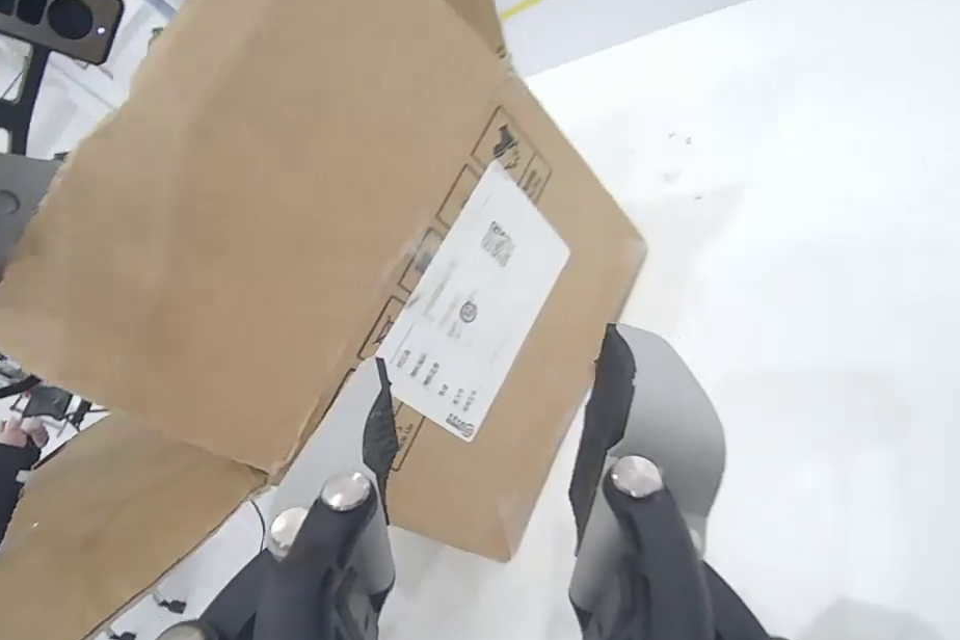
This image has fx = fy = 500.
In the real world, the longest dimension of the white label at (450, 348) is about 12.6 centimetres.
